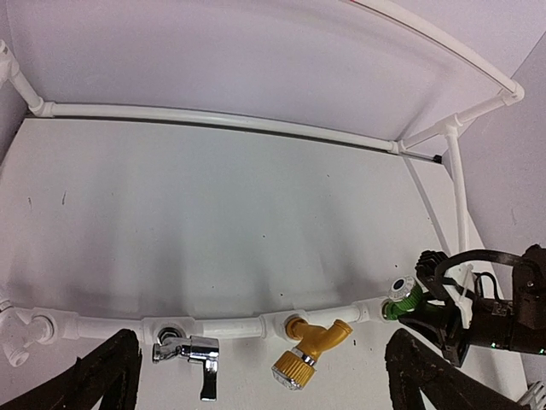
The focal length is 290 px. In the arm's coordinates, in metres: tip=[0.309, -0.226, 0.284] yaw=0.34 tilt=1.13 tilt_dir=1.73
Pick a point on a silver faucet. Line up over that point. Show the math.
Silver faucet: at (201, 350)
Where the gripper would land: (187, 372)
Error right in the image ≈ 0.004 m
Error up in the image ≈ 0.021 m
Image right, in the arm's axes = (cos(yaw), sin(yaw)) = (cos(0.34), sin(0.34)) = (0.943, 0.333)
Image up, in the arm's axes = (-sin(yaw), cos(yaw)) = (-0.333, 0.943)
Move = error right × image right + error up × image up = 0.004 × (0.943, 0.333) + 0.021 × (-0.333, 0.943) = (-0.003, 0.021) m
New position = tip + move = (0.309, -0.226) + (-0.003, 0.021) = (0.306, -0.205) m
Length of the move = √((-0.003)² + 0.021²) = 0.021 m
Lined up already (within 0.02 m)? 0.021 ≥ 0.02, so no
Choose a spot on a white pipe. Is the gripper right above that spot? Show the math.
White pipe: at (391, 12)
Where the gripper would land: (187, 372)
Error right in the image ≈ 0.128 m
Error up in the image ≈ 0.316 m
Image right, in the arm's axes = (cos(yaw), sin(yaw)) = (cos(0.34), sin(0.34)) = (0.943, 0.333)
Image up, in the arm's axes = (-sin(yaw), cos(yaw)) = (-0.333, 0.943)
Move = error right × image right + error up × image up = 0.128 × (0.943, 0.333) + 0.316 × (-0.333, 0.943) = (0.015, 0.341) m
New position = tip + move = (0.309, -0.226) + (0.015, 0.341) = (0.324, 0.115) m
Length of the move = √(0.015² + 0.341²) = 0.341 m
Lined up (within 0.02 m)? 0.341 ≥ 0.02, so no
